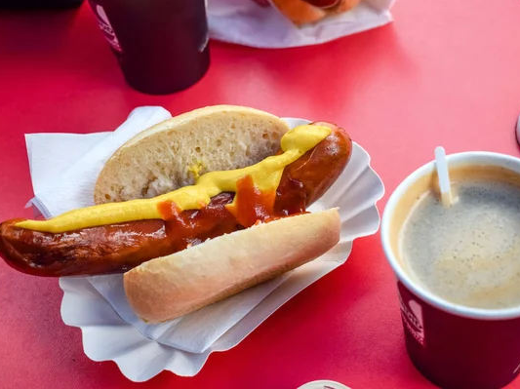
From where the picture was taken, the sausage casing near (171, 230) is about 46.5 centimetres away.
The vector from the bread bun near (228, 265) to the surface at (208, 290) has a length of 1.5 centimetres.
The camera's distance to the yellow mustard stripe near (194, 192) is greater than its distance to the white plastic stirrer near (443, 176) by 6.6 centimetres.
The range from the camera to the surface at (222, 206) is 47.5 centimetres.
